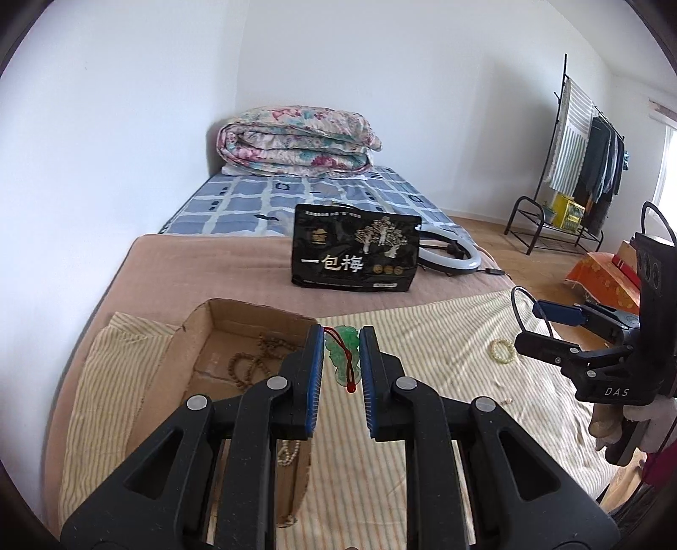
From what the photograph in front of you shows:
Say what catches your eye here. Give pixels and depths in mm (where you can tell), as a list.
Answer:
- cardboard box [250,313]: 341 mm
- pale bracelet [502,350]
- green pendant [342,356]: 116 mm

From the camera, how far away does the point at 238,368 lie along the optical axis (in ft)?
1.008

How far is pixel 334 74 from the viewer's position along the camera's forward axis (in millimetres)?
1262

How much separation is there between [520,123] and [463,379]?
2.233 metres

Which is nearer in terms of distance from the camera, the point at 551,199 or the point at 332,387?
the point at 332,387

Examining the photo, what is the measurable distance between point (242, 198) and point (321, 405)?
76.2 cm

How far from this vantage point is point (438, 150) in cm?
164.0

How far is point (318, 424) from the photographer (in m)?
0.271

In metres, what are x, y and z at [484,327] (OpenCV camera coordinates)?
(0.281, 0.117, 0.441)

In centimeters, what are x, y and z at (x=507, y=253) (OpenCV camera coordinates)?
(118.7, -9.4, 157.2)

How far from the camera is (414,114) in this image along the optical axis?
1471mm

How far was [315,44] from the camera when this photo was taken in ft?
3.693

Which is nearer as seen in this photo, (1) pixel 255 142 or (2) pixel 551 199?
(1) pixel 255 142

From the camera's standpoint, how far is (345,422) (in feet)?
0.912

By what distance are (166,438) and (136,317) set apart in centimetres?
41.2

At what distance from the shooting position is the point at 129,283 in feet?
1.292

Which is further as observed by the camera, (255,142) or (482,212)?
(482,212)

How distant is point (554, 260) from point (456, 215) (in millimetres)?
972
